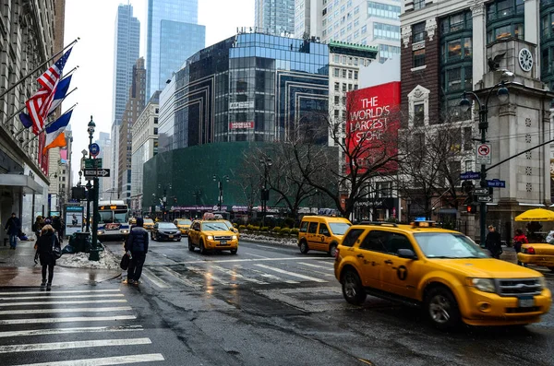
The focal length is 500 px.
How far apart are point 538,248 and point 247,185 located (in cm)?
5671

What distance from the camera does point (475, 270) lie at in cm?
807

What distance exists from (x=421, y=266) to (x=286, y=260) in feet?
43.0

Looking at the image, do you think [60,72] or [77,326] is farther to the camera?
[60,72]

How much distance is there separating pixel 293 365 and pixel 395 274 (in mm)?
3782

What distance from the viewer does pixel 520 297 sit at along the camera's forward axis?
781cm

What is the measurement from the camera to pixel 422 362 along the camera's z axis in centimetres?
646

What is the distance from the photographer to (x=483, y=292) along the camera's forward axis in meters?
7.76

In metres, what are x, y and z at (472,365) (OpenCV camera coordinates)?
(2.50, 2.34, 6.36)

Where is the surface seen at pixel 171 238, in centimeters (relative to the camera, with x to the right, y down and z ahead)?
(-757, 396, 3550)

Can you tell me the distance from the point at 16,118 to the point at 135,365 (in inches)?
1079

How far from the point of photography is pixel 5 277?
48.6 ft

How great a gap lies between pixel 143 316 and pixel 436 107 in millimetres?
61274

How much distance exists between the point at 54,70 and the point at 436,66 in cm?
5631

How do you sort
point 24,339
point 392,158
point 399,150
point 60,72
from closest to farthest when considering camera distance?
point 24,339, point 60,72, point 392,158, point 399,150

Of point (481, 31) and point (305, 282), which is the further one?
point (481, 31)

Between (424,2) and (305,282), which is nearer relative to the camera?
(305,282)

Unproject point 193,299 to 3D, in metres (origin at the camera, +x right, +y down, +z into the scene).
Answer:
(-1.93, 2.69, 11.48)

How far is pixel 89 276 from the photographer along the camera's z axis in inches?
611

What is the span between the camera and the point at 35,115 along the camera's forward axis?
68.2 feet

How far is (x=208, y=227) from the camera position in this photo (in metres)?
25.2

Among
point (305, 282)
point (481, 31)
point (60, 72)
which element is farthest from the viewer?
point (481, 31)

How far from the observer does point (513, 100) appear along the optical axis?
94.5 ft
